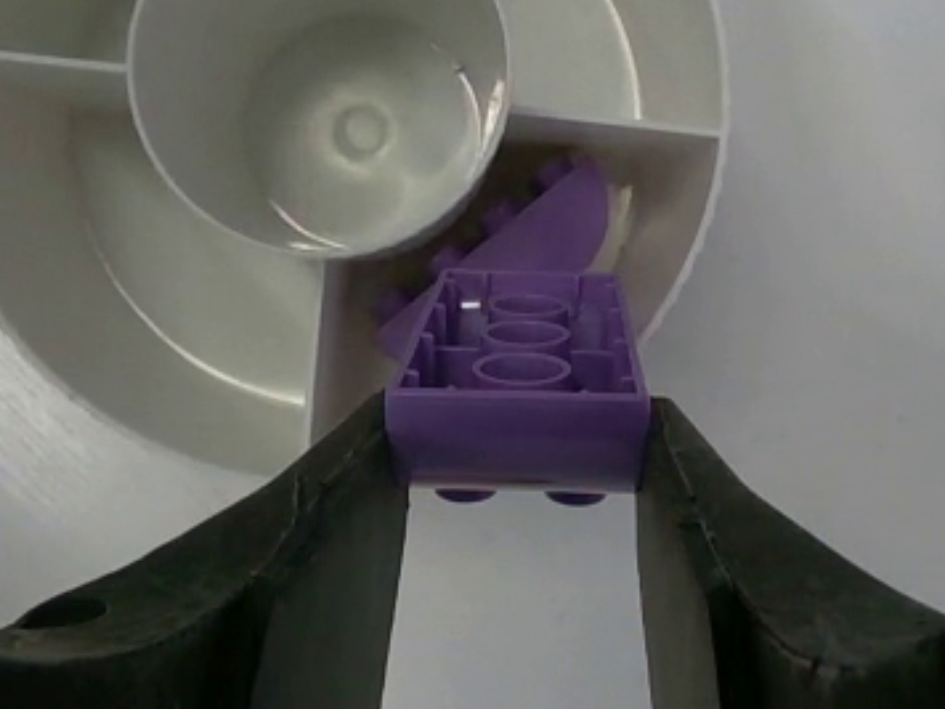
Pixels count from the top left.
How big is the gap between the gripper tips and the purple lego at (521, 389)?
Approximately 0.015 metres.

